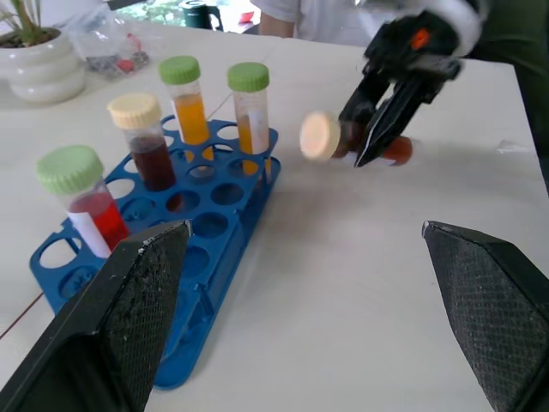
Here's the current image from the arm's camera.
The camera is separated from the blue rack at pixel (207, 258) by 24.3cm.
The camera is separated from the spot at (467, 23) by 23.9cm.
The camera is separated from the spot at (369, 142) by 27.0cm.
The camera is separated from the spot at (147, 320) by 7.1cm.
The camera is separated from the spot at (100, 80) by 54.0cm.
